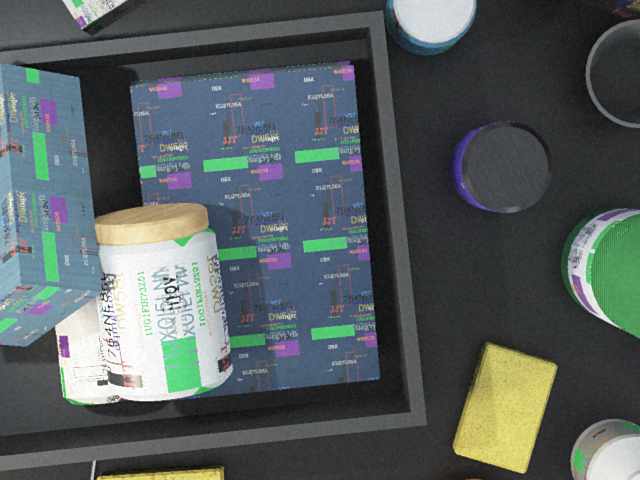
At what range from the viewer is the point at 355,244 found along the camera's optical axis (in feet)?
4.40

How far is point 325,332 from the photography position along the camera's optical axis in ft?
4.44

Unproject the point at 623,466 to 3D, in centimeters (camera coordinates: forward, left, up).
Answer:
(131.6, -22.0, -16.4)

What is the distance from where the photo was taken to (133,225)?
1244mm

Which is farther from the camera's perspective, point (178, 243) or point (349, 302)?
point (349, 302)

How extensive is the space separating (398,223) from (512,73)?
0.19 meters

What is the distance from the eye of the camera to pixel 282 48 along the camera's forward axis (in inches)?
55.89

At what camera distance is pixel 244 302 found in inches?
52.97

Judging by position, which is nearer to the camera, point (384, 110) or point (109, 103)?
point (384, 110)

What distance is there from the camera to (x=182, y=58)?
141.7 centimetres

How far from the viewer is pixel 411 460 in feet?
4.71

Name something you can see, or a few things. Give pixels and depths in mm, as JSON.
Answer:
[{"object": "book", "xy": [272, 213], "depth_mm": 1333}, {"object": "can", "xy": [501, 167], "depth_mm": 1304}]

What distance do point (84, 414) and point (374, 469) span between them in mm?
233

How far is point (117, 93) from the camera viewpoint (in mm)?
1421

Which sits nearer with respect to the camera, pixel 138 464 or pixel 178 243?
pixel 178 243

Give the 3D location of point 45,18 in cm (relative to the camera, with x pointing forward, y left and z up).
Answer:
(142.2, 21.5, 17.3)

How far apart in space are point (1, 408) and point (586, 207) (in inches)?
19.14

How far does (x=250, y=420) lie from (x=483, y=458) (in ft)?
0.61
